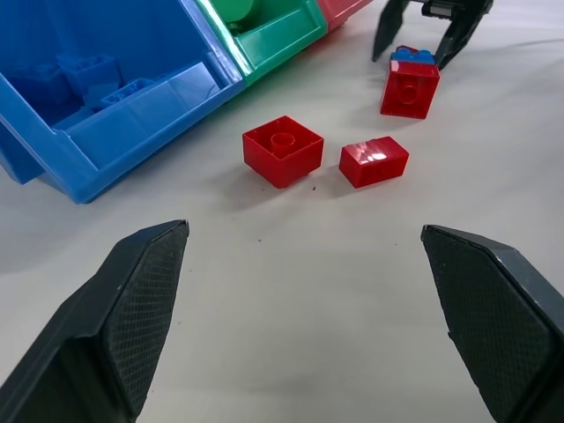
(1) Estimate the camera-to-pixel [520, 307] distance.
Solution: Roughly 6.4 centimetres
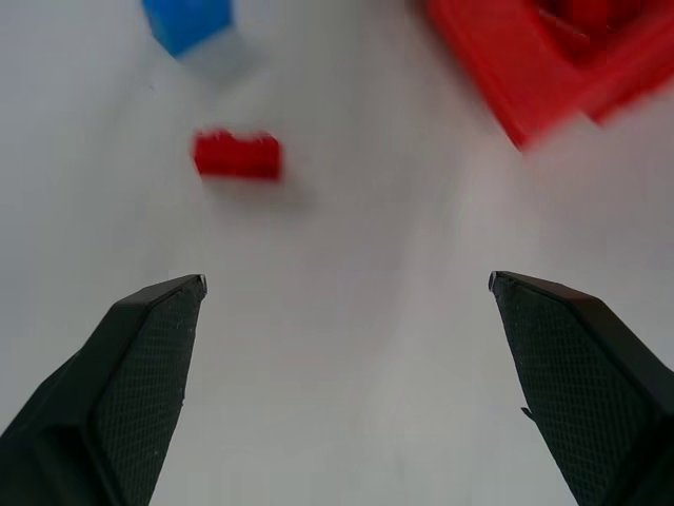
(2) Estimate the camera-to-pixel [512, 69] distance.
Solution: Roughly 15.9 centimetres
